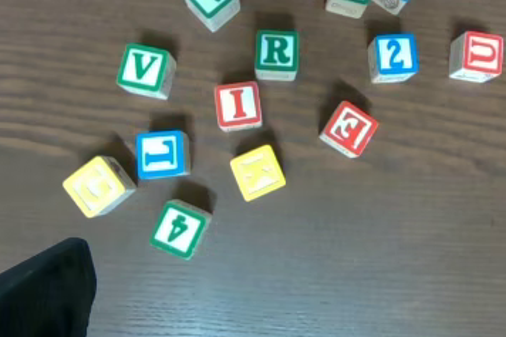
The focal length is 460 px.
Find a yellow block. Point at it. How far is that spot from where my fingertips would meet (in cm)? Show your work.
Where the fingertips would meet: pixel (307, 266), depth ≈ 9.5 cm
Yellow block: pixel (256, 167), depth ≈ 31.5 cm
Forward = object depth - fingertip depth = 31.5 - 9.5 = 22.0 cm
Right of the fingertips ≈ -3.7 cm
Down from the fingertips ≈ 1.0 cm
Straight-line distance = sqrt(forward^2 + right^2 + down^2) = sqrt(22.0^2 + (-3.7)^2 + 1.0^2) = 22.3 cm
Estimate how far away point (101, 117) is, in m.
0.340
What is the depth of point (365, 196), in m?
0.348
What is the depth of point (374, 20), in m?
0.372
